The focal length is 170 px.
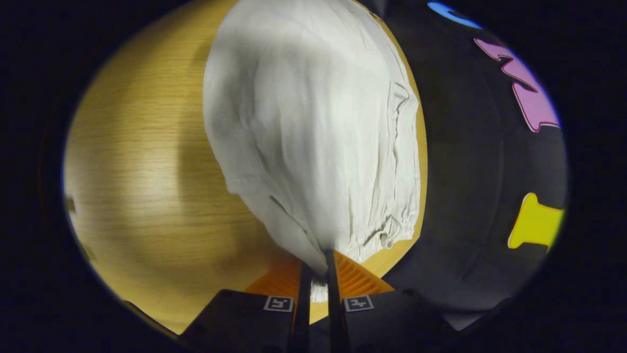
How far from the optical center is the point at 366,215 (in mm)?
172

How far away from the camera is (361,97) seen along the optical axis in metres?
0.164

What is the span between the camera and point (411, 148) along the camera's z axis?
279 millimetres

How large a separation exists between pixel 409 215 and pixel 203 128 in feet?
1.012

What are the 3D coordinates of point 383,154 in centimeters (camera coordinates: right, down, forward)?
(8.7, -3.1, 19.4)

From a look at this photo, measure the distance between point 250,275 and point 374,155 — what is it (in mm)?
179

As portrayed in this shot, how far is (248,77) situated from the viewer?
0.089 m

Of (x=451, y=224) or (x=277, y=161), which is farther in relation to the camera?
(x=451, y=224)

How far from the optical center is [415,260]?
425 millimetres

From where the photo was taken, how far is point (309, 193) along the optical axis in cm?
12.4

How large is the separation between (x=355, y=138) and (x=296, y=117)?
0.070 m

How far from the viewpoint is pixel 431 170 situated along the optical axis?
432 mm

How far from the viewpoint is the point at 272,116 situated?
4.03 inches

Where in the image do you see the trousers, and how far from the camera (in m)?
(314, 132), 0.123 m

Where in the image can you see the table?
(139, 169)

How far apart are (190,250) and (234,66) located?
0.447 feet

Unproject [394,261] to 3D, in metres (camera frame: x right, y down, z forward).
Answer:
(0.174, 0.206, 0.291)

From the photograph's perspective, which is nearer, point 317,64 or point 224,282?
point 224,282

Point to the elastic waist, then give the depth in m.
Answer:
(393, 232), 0.204 m

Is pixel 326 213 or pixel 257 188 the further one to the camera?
pixel 326 213
